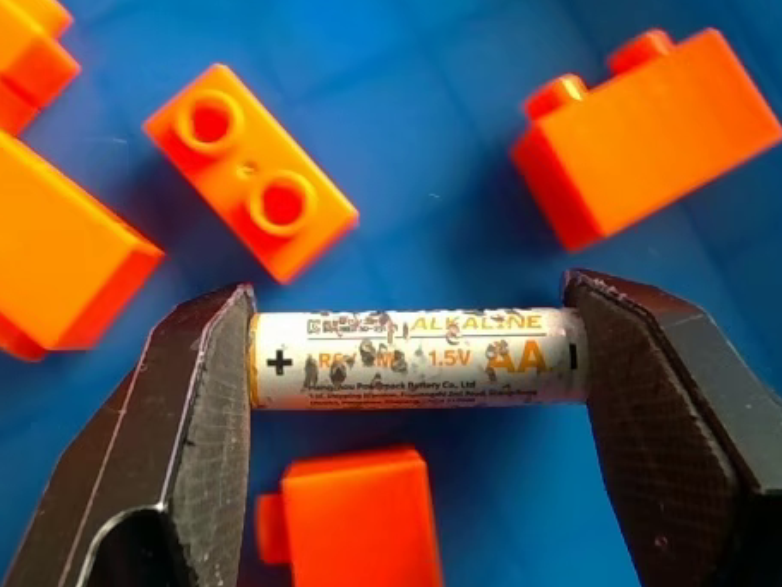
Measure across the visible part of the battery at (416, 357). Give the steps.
Actual size ~ 1.4 cm
Endpoints: (416, 311), (418, 407)
Size in pixels = sqrt((418 - 416)**2 + (407 - 311)**2) = 96 px
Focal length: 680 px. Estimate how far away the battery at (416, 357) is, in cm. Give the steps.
Depth = focal length * actual size / size in pixels = 680 * 1.4 / 96 = 9.9 cm
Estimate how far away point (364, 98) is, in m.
0.115
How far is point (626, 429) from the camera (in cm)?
8.0
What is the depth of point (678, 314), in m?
0.077
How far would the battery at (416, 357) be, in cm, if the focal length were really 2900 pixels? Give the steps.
Depth = focal length * actual size / size in pixels = 2900 * 1.4 / 96 = 42.3 cm
